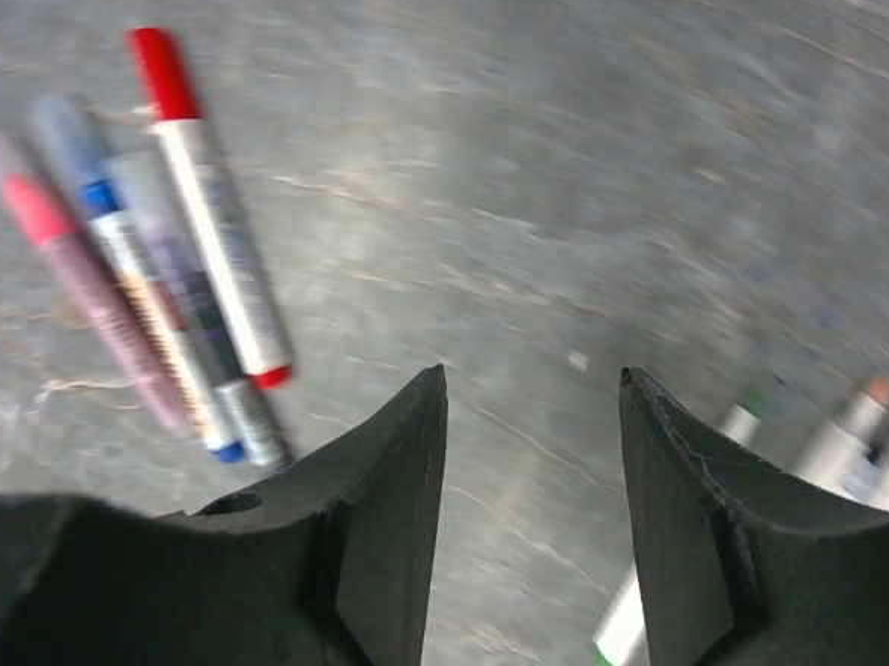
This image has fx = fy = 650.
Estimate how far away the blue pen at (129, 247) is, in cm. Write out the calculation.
True size ~ 13.8 cm
Opposite edges: (46, 95), (242, 454)
Size in the image = sqrt((242 - 46)**2 + (454 - 95)**2) = 409 px
Distance = focal length * true size / size in the image = 650 * 13.8 / 409 = 21.9 cm
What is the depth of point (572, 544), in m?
0.230
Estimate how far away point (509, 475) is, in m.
0.227
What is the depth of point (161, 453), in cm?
23.3
